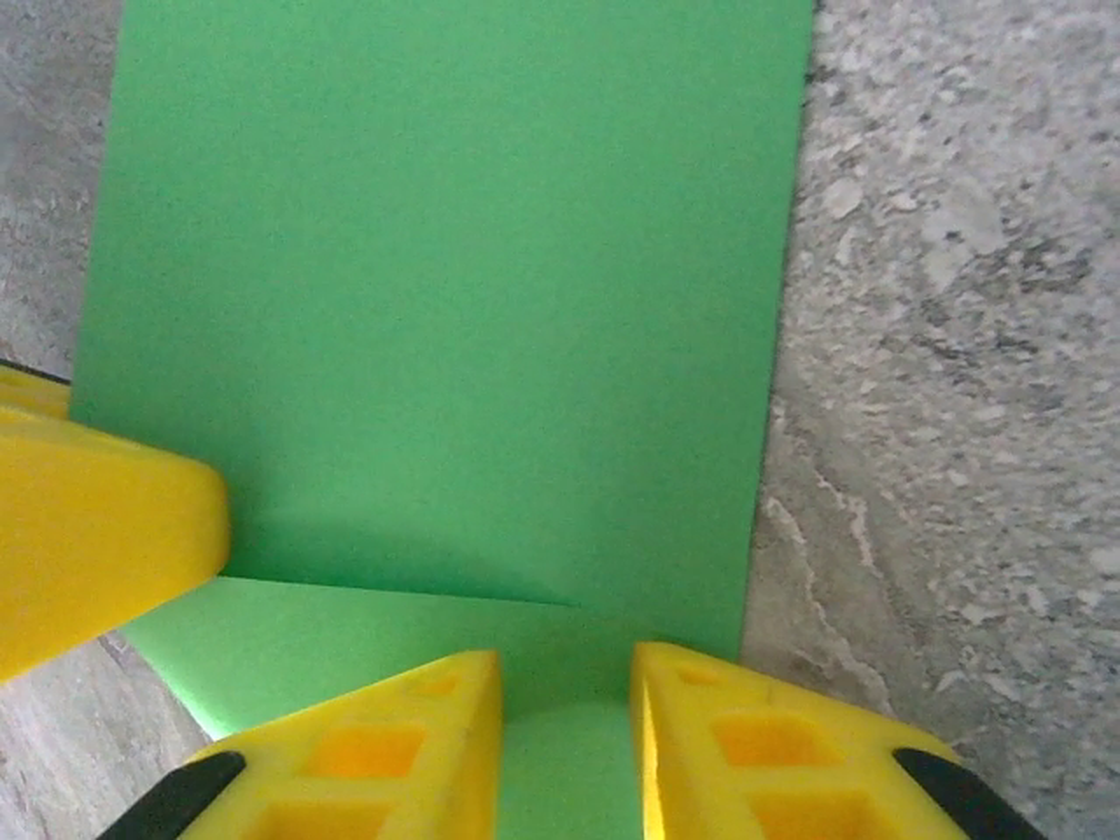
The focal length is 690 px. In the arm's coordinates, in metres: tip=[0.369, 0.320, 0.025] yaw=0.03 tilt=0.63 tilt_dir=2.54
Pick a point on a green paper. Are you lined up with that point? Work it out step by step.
Green paper: at (438, 258)
Where the gripper would land if lowered vertically: (576, 674)
Gap right in the picture ≈ -0.018 m
Gap up in the picture ≈ 0.059 m
Picture right, in the arm's axes = (cos(yaw), sin(yaw)) = (cos(0.03), sin(0.03)) = (1.000, 0.030)
Picture up, in the arm's axes = (-sin(yaw), cos(yaw)) = (-0.030, 1.000)
Move = gap right × picture right + gap up × picture up = -0.018 × (1.000, 0.030) + 0.059 × (-0.030, 1.000) = (-0.020, 0.058) m
New position = tip + move = (0.369, 0.320) + (-0.020, 0.058) = (0.349, 0.378) m
Length of the move = √((-0.020)² + 0.058²) = 0.061 m
Lined up (within 0.02 m)? 0.061 ≥ 0.02, so no
